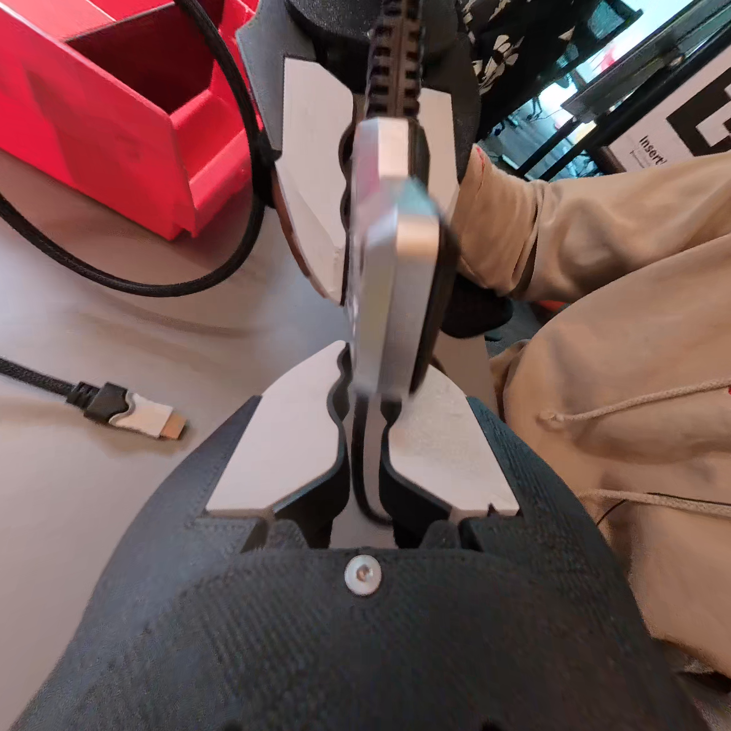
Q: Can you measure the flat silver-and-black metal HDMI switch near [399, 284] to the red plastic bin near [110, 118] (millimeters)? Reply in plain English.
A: The direct distance between the flat silver-and-black metal HDMI switch near [399, 284] and the red plastic bin near [110, 118] works out to 197 mm.
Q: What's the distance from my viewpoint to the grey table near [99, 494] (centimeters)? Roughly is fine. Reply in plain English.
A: The distance from the camera to the grey table near [99, 494] is 16 cm.
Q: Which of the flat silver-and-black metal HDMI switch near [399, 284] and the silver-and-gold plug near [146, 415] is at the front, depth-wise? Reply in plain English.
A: Of the flat silver-and-black metal HDMI switch near [399, 284] and the silver-and-gold plug near [146, 415], the one in front from the camera's view is the flat silver-and-black metal HDMI switch.
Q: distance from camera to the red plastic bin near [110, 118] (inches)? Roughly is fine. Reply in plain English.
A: The depth of the red plastic bin near [110, 118] is 6 in.
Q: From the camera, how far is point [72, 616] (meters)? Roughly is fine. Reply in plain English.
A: In camera coordinates, point [72, 616] has a depth of 0.14 m.
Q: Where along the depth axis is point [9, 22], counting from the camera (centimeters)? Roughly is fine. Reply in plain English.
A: Point [9, 22] is at a depth of 13 cm.
